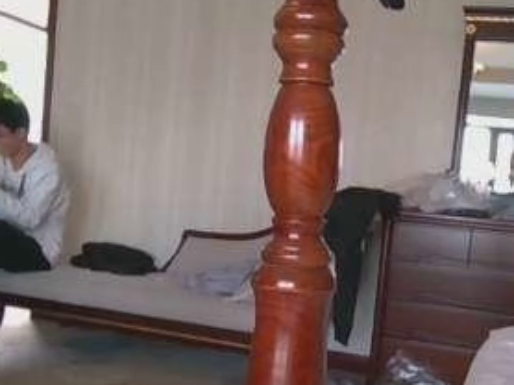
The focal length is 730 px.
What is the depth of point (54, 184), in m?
3.686
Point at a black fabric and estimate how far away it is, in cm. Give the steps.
Position in the image: (100, 258)
Edge pixels: (81, 252), (154, 265)
Size in pixels = sqrt((154 - 81)^2 + (265 - 252)^2) = 74 px
Real size ≈ 40.6 cm
Depth = focal length * real size / size in pixels = 730 * 40.6 / 74 = 400.5 cm
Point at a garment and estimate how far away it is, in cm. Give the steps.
Position in the image: (30, 195)
Edge pixels: (13, 224), (54, 156)
Size in pixels = sqrt((54 - 13)^2 + (224 - 156)^2) = 79 px
Real size ≈ 40.0 cm
Depth = focal length * real size / size in pixels = 730 * 40.0 / 79 = 369.6 cm
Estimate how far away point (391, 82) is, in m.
3.784
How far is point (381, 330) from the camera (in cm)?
340.9
